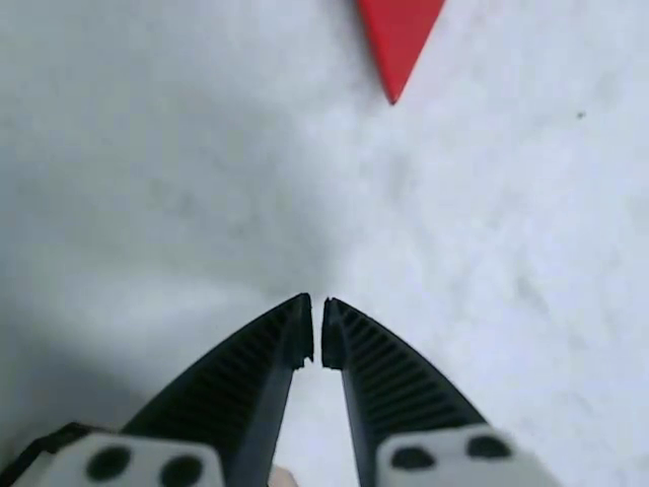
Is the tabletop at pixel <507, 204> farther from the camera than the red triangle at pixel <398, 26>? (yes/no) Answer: yes
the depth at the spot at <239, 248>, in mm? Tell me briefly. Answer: Approximately 122 mm.
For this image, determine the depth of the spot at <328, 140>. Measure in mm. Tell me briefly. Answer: Close to 113 mm.
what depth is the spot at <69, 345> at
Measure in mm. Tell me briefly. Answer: 130 mm.
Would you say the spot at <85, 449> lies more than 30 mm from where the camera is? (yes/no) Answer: yes
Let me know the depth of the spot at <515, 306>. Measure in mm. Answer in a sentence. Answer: It's roughly 133 mm from the lens.
